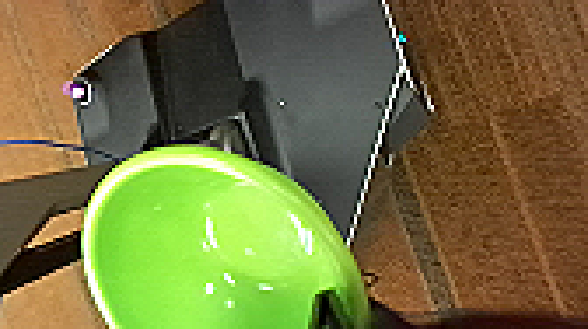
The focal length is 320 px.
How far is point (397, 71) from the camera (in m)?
0.432
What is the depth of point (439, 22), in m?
0.636
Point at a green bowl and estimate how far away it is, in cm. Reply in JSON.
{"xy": [211, 236], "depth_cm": 16.0}
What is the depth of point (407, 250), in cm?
73.1
